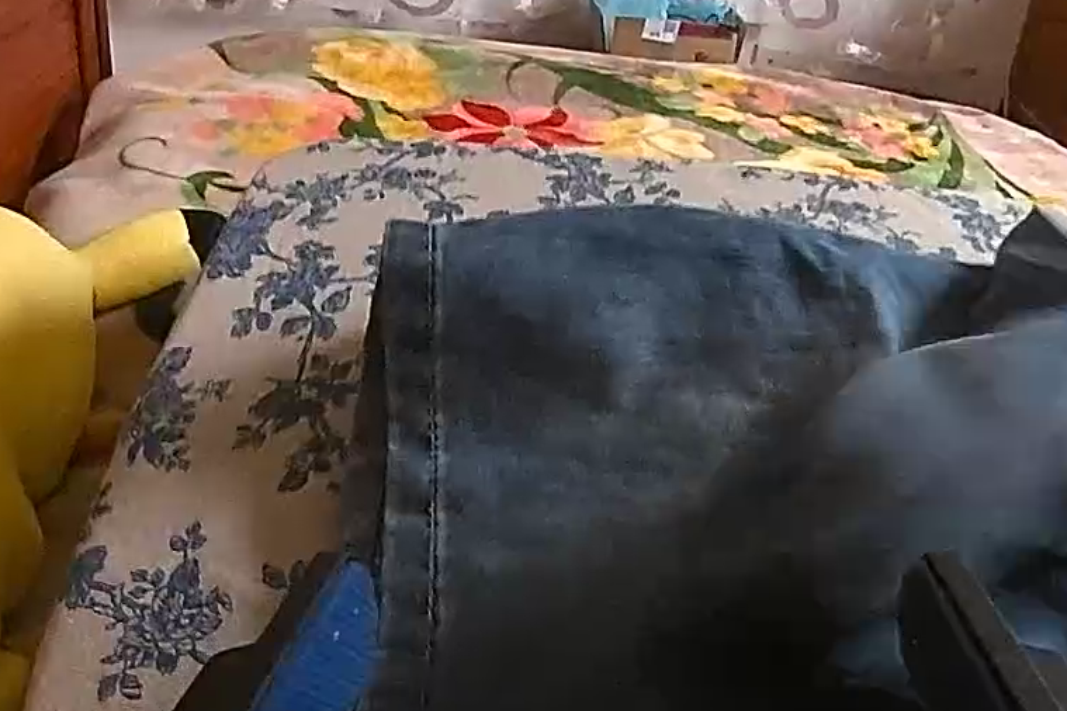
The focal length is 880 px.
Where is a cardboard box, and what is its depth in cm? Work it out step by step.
Position in the image: (707, 37)
Edge pixels: (609, 35), (741, 46)
Size in pixels = √((741 - 609)² + (46 - 35)²) = 132 px
Real size ≈ 28.4 cm
Depth = focal length · real size / size in pixels = 880 · 28.4 / 132 = 189.3 cm
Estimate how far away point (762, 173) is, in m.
0.46
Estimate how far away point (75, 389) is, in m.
0.47
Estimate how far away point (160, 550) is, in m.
0.21
